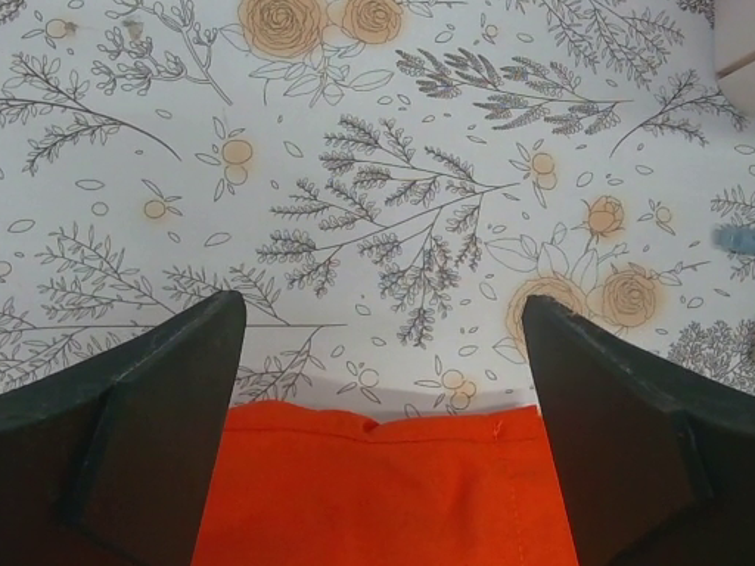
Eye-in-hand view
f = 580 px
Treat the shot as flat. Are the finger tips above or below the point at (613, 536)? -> Above.
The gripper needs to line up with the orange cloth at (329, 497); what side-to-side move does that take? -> 0.020 metres left.
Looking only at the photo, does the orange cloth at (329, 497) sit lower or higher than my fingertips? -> Lower.
